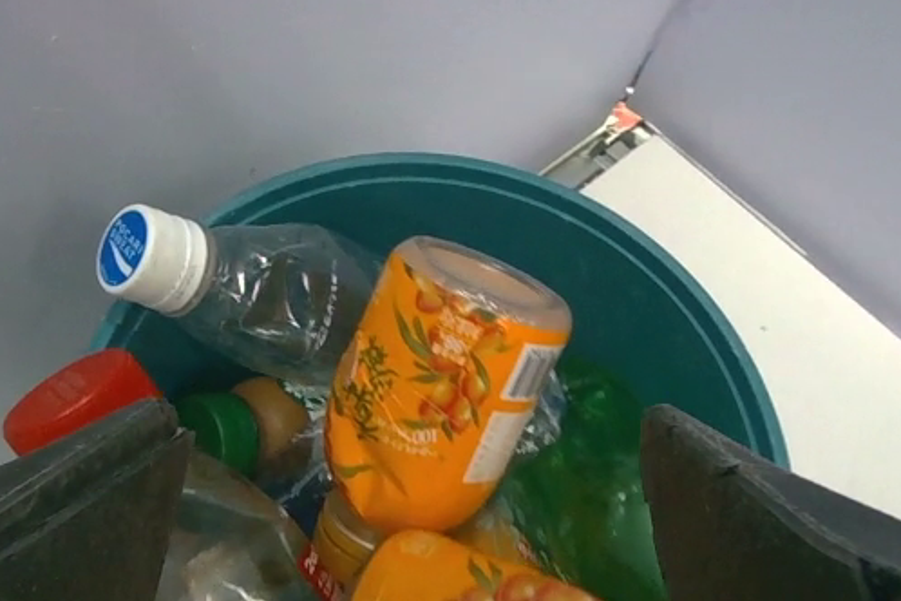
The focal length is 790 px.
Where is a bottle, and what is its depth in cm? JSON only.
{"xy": [265, 286], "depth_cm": 26.8}
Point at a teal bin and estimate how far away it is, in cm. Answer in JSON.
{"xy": [654, 332], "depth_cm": 32.5}
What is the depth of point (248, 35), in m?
0.30
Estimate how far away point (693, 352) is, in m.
0.32
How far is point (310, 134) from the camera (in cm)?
38.2
